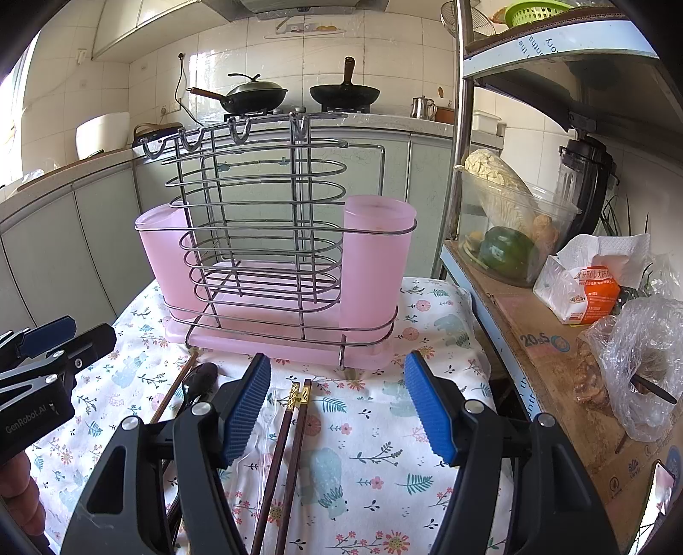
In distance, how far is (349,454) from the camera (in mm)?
189

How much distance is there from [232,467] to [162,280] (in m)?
0.198

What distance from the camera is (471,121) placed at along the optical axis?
37.4cm

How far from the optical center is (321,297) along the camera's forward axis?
313 millimetres

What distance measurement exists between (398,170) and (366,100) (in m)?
0.393

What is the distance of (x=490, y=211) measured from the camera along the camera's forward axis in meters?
0.381

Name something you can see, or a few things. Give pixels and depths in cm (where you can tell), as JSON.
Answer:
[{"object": "paper packet", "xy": [589, 290]}, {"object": "plastic bag", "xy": [640, 363]}, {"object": "steel post", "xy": [463, 128], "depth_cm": 38.4}]

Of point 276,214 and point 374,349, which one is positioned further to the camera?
point 276,214

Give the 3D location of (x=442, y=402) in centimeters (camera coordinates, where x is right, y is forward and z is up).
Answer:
(3.5, 7.9, -3.8)

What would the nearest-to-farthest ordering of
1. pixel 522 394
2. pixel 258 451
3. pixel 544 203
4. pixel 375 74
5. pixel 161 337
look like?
pixel 258 451
pixel 522 394
pixel 161 337
pixel 544 203
pixel 375 74

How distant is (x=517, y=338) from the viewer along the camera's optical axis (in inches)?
10.30

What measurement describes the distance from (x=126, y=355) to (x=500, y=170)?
0.639 metres

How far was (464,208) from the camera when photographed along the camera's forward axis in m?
0.419

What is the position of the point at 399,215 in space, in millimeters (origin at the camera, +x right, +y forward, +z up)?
(44, 185, 55)

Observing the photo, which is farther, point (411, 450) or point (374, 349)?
point (374, 349)

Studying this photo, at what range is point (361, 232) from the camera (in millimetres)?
181

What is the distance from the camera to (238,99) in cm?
84.5

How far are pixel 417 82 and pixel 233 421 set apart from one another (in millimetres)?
1596
